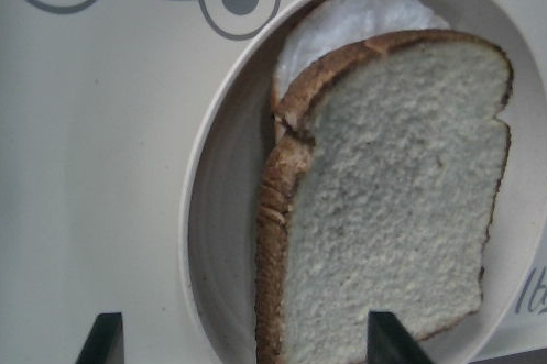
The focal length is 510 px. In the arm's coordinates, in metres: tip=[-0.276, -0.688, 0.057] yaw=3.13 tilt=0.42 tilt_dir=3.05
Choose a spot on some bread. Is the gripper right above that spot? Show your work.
Bread: at (384, 168)
Where the gripper would land: (180, 274)
Error right in the image ≈ 0.066 m
Error up in the image ≈ 0.045 m
Image right, in the arm's axes = (cos(yaw), sin(yaw)) = (cos(3.13), sin(3.13)) = (-1.000, 0.012)
Image up, in the arm's axes = (-sin(yaw), cos(yaw)) = (-0.012, -1.000)
Move = error right × image right + error up × image up = 0.066 × (-1.000, 0.012) + 0.045 × (-0.012, -1.000) = (-0.067, -0.044) m
New position = tip + move = (-0.276, -0.688) + (-0.067, -0.044) = (-0.343, -0.732) m
Length of the move = √((-0.067)² + (-0.044)²) = 0.080 m
Lined up (within 0.02 m)? 0.080 ≥ 0.02, so no
